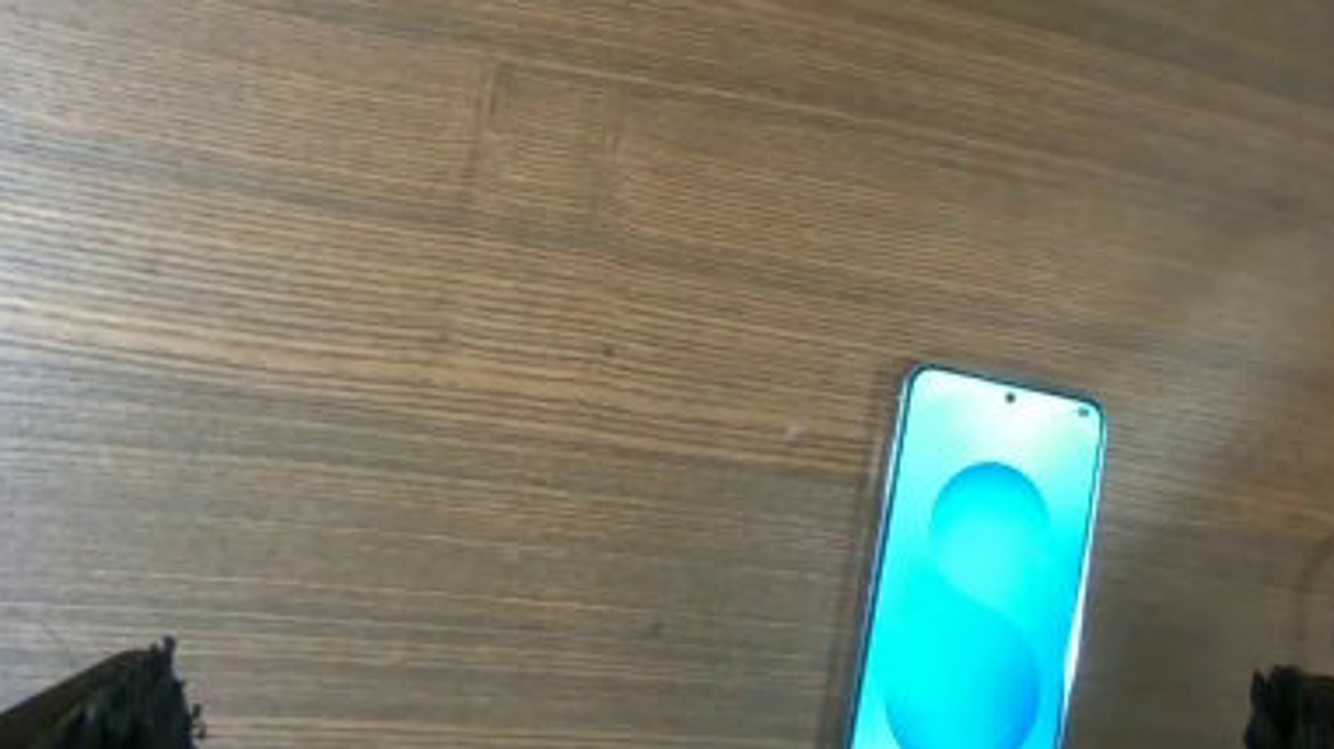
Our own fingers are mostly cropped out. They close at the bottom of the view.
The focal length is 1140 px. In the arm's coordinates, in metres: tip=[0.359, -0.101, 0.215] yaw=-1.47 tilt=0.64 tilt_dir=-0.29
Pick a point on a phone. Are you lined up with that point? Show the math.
Phone: at (971, 631)
Spot straight below the gripper: (511, 540)
Offset right in the picture ≈ 0.137 m
Offset up in the picture ≈ -0.027 m
Picture right, in the arm's axes = (cos(yaw), sin(yaw)) = (cos(-1.47), sin(-1.47)) = (0.101, -0.995)
Picture up, in the arm's axes = (-sin(yaw), cos(yaw)) = (0.995, 0.101)
Move = offset right · picture right + offset up · picture up = 0.137 · (0.101, -0.995) + (-0.027) · (0.995, 0.101) = (-0.013, -0.139) m
Goal = tip + move = (0.359, -0.101) + (-0.013, -0.139) = (0.346, -0.240) m
Distance to move = √((-0.013)² + (-0.139)²) = 0.140 m
Lined up (within 0.02 m)? 0.140 ≥ 0.02, so no
